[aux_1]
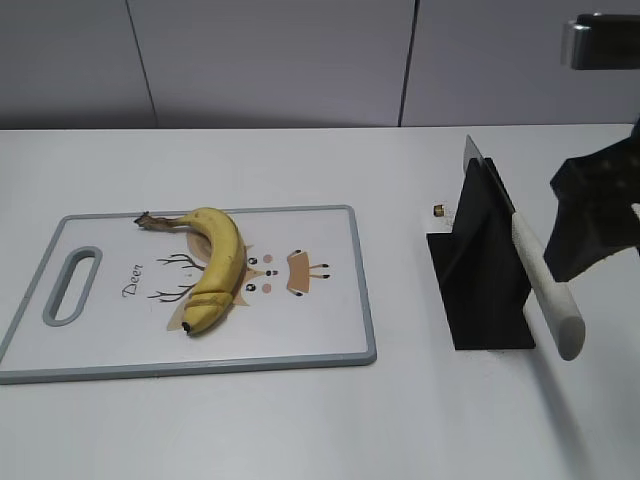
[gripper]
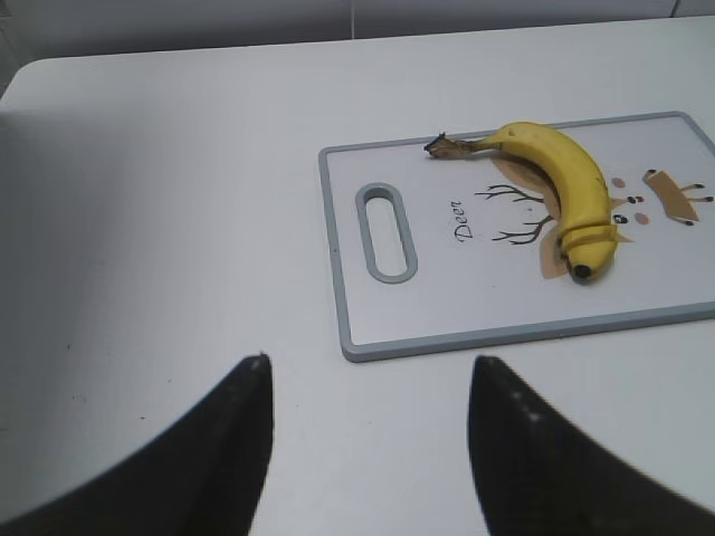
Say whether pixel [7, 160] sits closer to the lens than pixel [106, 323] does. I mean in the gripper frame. nope
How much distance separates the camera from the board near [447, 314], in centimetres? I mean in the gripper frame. about 40.1 cm
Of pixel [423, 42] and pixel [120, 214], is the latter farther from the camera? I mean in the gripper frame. nope
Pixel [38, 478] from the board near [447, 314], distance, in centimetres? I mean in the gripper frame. about 28.2 cm
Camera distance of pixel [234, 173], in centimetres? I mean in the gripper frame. about 51.1 cm
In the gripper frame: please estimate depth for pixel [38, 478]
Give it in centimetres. about 33.5 cm
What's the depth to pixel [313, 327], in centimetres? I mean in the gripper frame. about 40.2 cm
